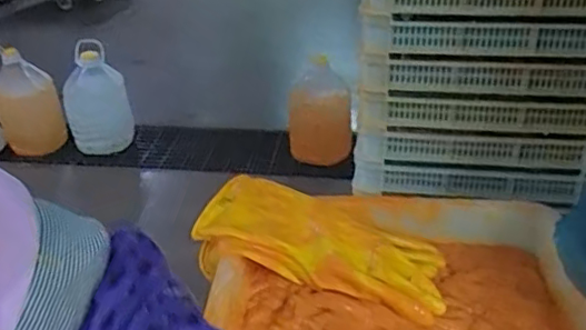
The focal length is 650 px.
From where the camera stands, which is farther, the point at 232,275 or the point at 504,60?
the point at 504,60

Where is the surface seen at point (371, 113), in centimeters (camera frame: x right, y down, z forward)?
(14.9, -9.6, 123.7)

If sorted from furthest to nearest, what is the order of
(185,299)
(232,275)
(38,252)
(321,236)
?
1. (321,236)
2. (232,275)
3. (185,299)
4. (38,252)

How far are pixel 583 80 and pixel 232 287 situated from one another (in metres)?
0.817

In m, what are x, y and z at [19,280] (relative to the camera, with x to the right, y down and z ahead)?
(-0.142, 0.060, 0.333)

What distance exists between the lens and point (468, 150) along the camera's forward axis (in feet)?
4.061

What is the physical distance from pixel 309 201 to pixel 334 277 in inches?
5.72

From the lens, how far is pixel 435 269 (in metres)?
0.806

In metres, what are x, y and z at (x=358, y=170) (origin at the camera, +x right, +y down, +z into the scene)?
(0.126, 0.011, 1.259)

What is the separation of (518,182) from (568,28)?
29.6 cm

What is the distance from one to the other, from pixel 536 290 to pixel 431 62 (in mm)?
567

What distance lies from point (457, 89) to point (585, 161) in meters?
0.263

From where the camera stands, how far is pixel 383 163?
4.069 feet

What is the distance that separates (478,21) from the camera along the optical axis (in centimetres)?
124.2

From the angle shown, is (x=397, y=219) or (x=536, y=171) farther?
(x=536, y=171)

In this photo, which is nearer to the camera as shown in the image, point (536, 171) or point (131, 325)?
point (131, 325)

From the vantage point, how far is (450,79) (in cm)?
125.7

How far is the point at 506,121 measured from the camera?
4.032 ft

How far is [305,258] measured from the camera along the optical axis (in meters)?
0.791

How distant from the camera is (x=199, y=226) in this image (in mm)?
849

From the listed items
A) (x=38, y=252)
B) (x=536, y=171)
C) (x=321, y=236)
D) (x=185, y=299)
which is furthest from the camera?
(x=536, y=171)

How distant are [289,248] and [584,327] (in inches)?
13.10

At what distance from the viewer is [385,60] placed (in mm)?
1230
